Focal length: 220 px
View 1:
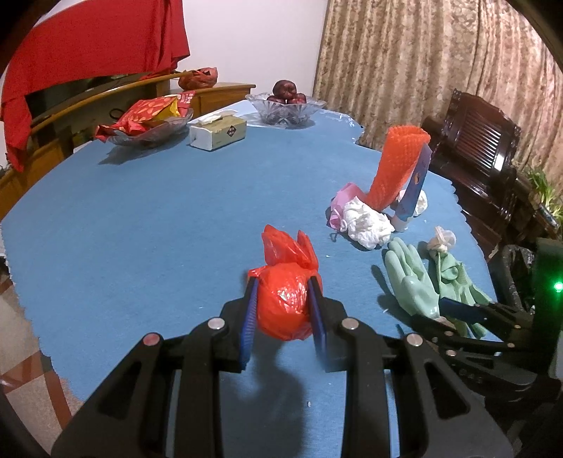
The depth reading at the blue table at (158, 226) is 261 millimetres.
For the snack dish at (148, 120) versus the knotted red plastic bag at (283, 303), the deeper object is the snack dish.
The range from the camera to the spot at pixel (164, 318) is 170 millimetres.
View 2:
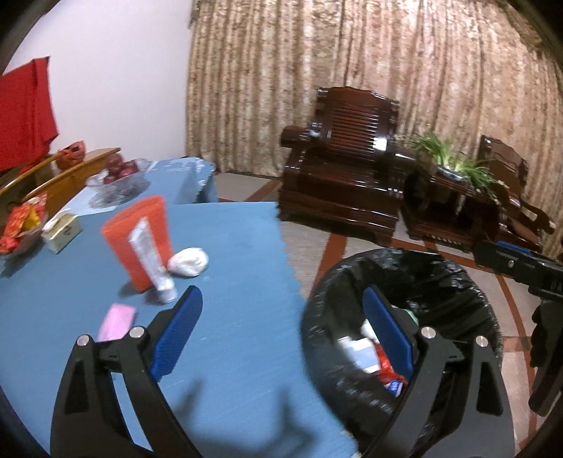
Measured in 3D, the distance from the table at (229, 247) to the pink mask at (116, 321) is 255 millimetres.
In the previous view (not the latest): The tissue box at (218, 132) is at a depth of 432 millimetres.
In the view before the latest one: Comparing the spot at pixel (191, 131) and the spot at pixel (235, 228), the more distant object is the spot at pixel (191, 131).
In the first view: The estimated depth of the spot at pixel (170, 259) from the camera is 222 millimetres.
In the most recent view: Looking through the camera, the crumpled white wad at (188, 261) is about 325 millimetres away.
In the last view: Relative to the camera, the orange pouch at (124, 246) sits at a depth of 226 millimetres.
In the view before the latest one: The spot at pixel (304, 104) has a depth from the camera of 569 millimetres.
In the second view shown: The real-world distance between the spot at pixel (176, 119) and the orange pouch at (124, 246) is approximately 2451 millimetres.
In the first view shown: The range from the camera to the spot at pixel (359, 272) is 232 millimetres.
